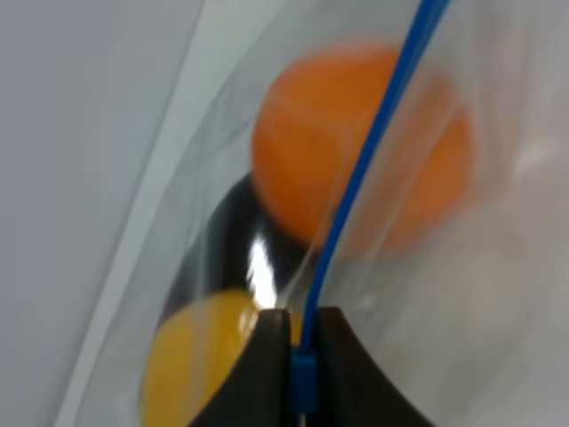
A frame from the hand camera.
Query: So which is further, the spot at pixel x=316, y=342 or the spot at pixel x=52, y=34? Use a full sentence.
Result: Comparing the spot at pixel x=316, y=342 with the spot at pixel x=52, y=34, the object at greater depth is the spot at pixel x=52, y=34.
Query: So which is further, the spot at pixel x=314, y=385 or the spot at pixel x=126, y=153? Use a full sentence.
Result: Comparing the spot at pixel x=314, y=385 with the spot at pixel x=126, y=153, the object at greater depth is the spot at pixel x=126, y=153.
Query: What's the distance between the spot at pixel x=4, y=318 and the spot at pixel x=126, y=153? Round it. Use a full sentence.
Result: The direct distance between the spot at pixel x=4, y=318 and the spot at pixel x=126, y=153 works out to 15 centimeters.
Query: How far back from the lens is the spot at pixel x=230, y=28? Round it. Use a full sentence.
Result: From where the picture was taken, the spot at pixel x=230, y=28 is about 41 centimeters away.
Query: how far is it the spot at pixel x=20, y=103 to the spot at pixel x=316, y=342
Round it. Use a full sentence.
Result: The spot at pixel x=316, y=342 lies at a distance from the spot at pixel x=20, y=103 of about 35 centimeters.
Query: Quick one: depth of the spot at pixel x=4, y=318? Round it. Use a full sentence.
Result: The distance from the camera to the spot at pixel x=4, y=318 is 41 centimeters.
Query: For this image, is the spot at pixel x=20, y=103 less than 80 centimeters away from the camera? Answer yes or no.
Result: Yes.
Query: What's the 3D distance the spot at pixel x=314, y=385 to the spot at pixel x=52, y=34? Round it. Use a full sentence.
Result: A straight line from the spot at pixel x=314, y=385 to the spot at pixel x=52, y=34 would be 36 centimeters long.
